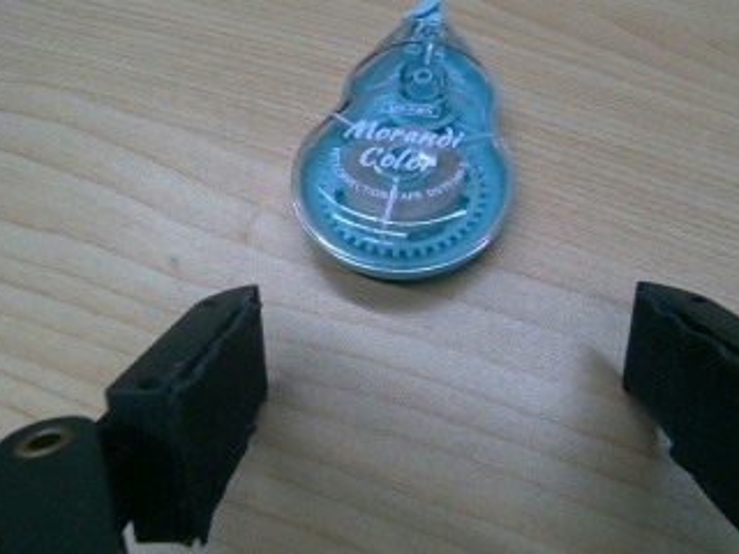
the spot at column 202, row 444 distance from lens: 6.6cm
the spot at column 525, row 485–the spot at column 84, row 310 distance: 10.1cm
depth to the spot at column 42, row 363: 11.0cm
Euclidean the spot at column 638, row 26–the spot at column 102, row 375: 18.1cm
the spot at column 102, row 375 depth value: 10.8cm
